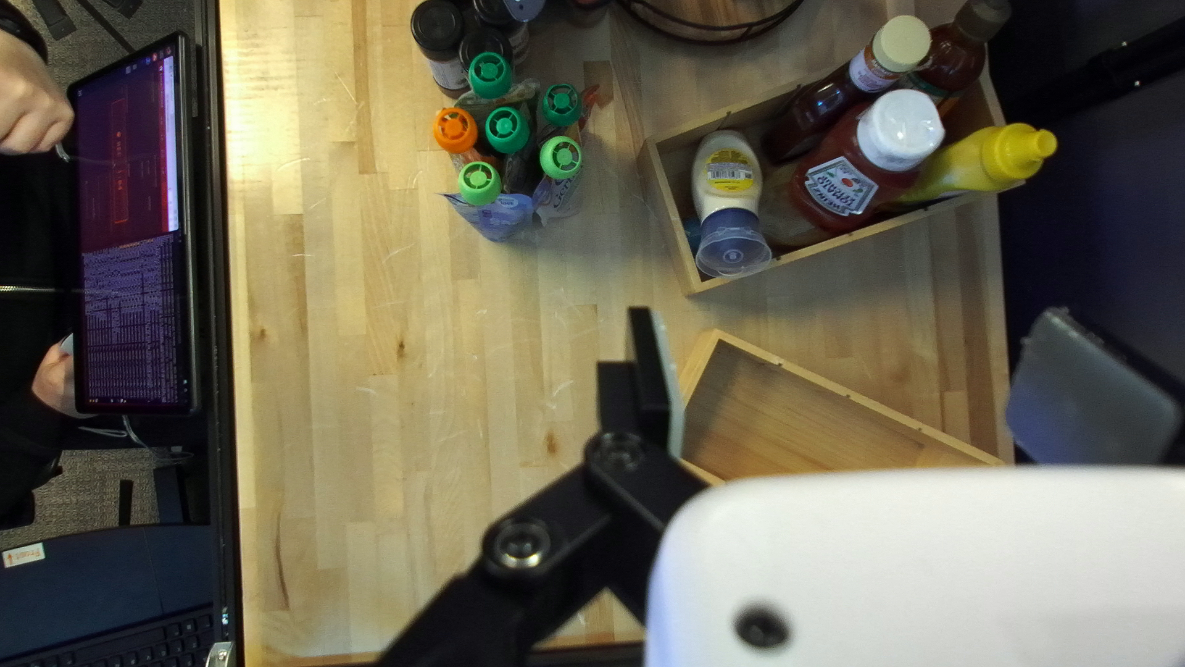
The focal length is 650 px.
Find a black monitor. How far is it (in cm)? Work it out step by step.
Position in the image: (133, 336)
Endpoints: (128, 59), (137, 413)
Span in the image = sqrt((137 - 128)^2 + (413 - 59)^2) = 354 px
Physical span: about 35.4 cm
Depth = focal length * physical span / span in the image = 650 * 35.4 / 354 = 65.0 cm
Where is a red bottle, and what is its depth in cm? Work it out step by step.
Position in the image: (858, 172)
Endpoints: (835, 125), (902, 193)
Span in the image = sqrt((902 - 835)^2 + (193 - 125)^2) = 95 px
Physical span: about 7.1 cm
Depth = focal length * physical span / span in the image = 650 * 7.1 / 95 = 48.6 cm
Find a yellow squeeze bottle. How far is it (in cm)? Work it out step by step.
Position in the image: (989, 160)
Endpoints: (969, 135), (977, 190)
Span in the image = sqrt((977 - 969)^2 + (190 - 135)^2) = 56 px
Physical span: about 4.1 cm
Depth = focal length * physical span / span in the image = 650 * 4.1 / 56 = 47.6 cm
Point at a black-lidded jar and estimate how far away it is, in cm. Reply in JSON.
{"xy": [438, 52], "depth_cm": 53.8}
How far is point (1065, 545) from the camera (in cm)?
7.1
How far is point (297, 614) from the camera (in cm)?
62.3
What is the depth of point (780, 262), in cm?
56.0
